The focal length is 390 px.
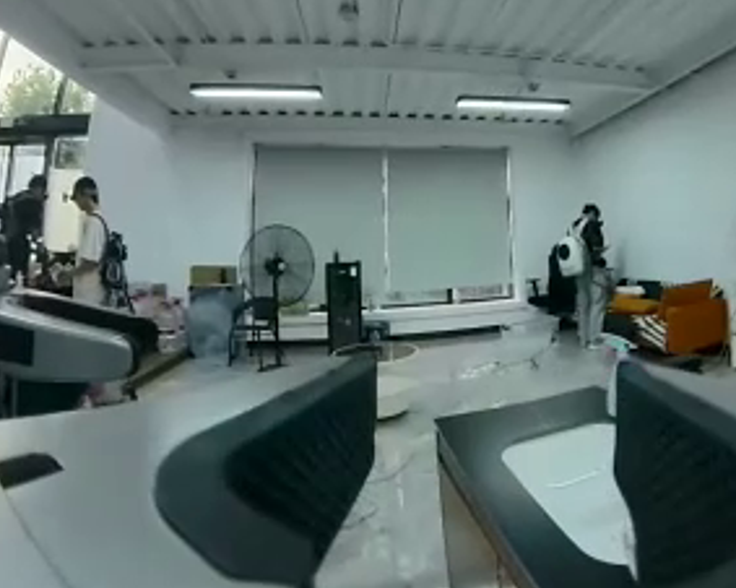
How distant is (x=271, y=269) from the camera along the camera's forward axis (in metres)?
4.00

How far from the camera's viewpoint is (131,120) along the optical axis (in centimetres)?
491.2

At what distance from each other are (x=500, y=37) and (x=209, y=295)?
3.96m

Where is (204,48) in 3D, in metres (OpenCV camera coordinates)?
(-1.493, -1.914, 2.909)

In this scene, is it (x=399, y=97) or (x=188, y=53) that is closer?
(x=188, y=53)

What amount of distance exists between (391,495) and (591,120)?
4.70 meters

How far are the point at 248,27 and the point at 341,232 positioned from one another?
281.7 centimetres

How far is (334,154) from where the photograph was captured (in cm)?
499.9

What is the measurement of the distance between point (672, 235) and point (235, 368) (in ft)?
15.10

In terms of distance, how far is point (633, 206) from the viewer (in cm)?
368.9

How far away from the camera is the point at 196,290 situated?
14.872 feet

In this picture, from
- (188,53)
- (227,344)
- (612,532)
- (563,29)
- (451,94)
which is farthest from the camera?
(227,344)

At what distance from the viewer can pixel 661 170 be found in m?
3.10

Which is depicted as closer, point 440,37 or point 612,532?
point 612,532

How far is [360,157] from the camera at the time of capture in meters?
4.99

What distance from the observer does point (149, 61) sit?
9.479 feet

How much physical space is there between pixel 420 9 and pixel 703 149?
9.217ft

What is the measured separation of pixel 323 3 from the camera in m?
2.28

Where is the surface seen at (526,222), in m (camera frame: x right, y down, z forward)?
(2.128, -0.914, 4.994)

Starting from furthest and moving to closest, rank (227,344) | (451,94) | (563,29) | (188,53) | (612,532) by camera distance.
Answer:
(227,344)
(451,94)
(188,53)
(563,29)
(612,532)

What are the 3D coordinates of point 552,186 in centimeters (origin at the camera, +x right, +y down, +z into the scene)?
(253.5, -143.2, 490.0)

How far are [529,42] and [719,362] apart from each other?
3157 mm

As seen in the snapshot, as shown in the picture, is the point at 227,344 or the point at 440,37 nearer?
the point at 440,37
